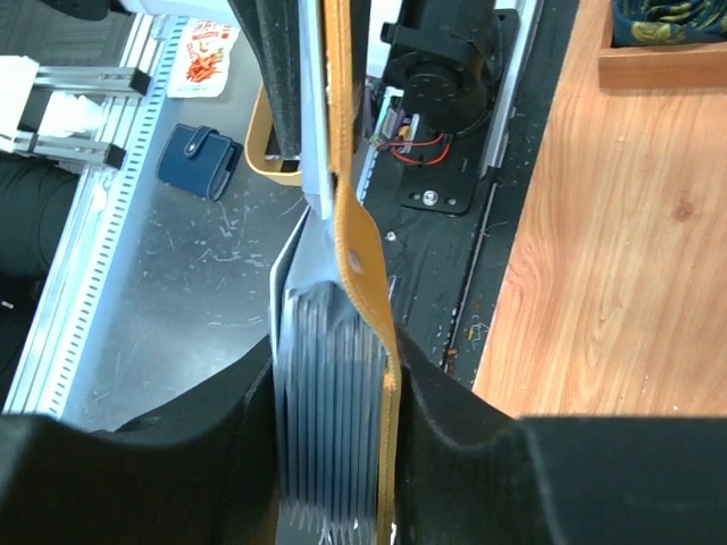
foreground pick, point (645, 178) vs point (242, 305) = point (645, 178)
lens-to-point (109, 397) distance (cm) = 59
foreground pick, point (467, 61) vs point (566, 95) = point (467, 61)
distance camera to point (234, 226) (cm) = 55
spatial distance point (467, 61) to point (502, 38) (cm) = 15
